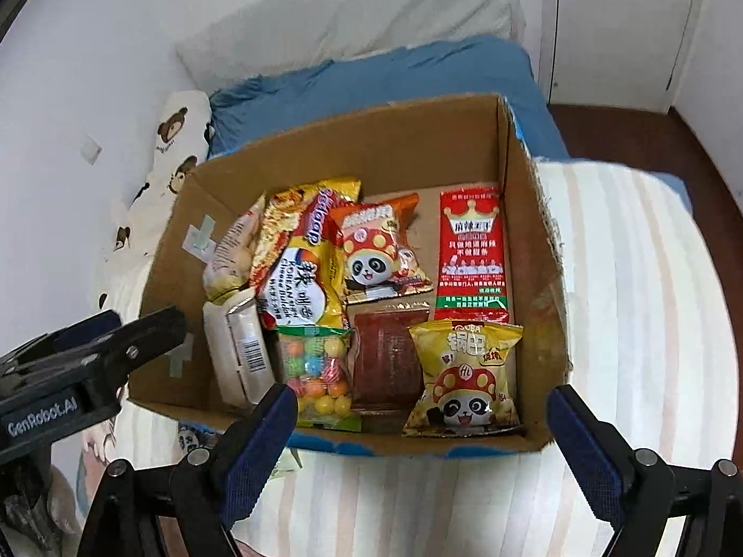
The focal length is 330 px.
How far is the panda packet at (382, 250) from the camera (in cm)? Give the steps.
Physical size ≈ 8.4 cm
Opposite edges: (374, 203), (391, 297)
Apparent size = √((391 - 374)² + (297 - 203)²) = 96 px
Distance = focal length × physical size / apparent size = 330 × 8.4 / 96 = 28.9 cm
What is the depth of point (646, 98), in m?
1.318
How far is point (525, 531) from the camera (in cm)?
19.9
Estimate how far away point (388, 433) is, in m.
0.247
